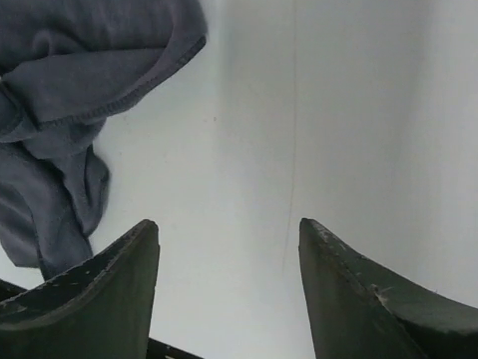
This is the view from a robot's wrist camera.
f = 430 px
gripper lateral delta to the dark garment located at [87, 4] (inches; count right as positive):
-3.7
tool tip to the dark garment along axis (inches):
7.3
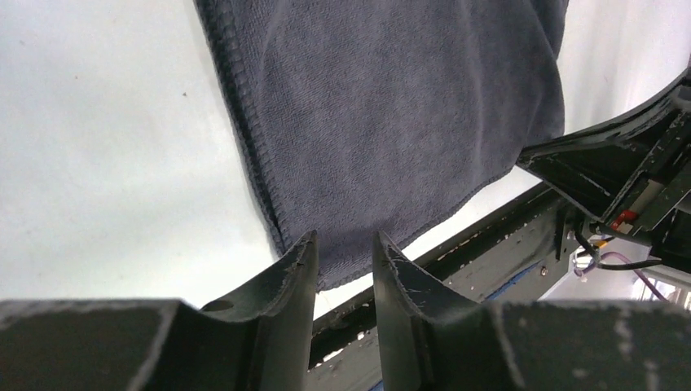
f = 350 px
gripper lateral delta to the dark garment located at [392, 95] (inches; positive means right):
1.1
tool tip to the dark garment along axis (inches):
3.9
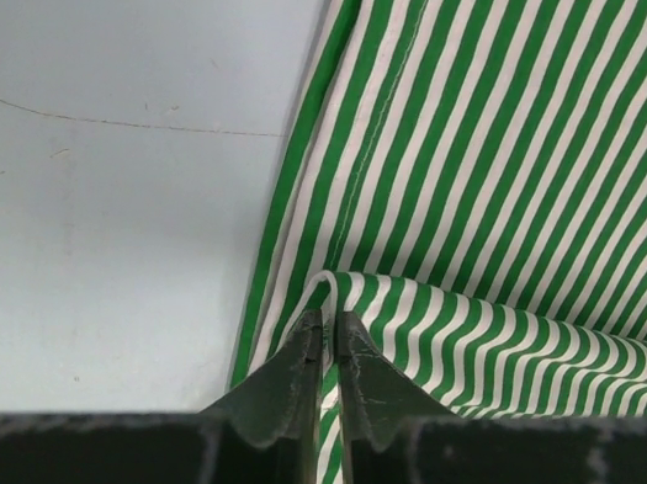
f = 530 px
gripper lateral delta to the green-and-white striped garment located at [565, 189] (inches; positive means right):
3.0
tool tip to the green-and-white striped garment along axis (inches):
1.8
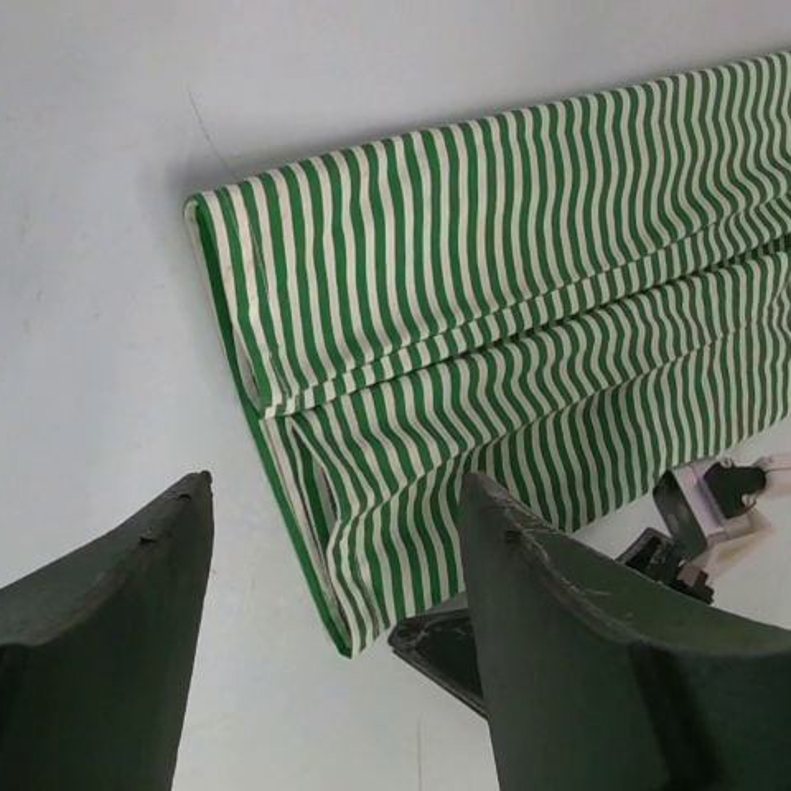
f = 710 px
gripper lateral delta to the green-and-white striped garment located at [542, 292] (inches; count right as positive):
3.9
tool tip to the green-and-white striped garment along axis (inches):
7.0
